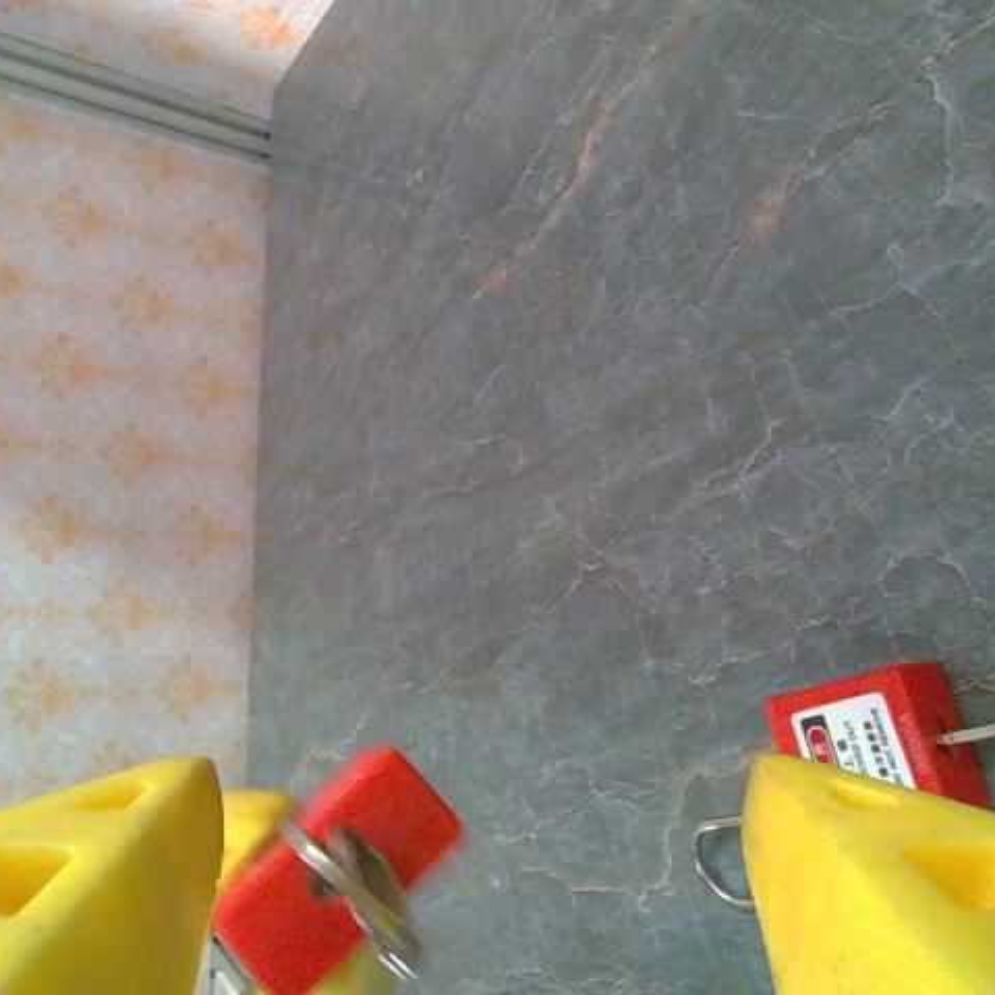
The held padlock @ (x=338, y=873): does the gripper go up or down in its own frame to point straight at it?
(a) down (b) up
(a)
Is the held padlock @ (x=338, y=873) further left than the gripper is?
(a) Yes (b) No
(a)
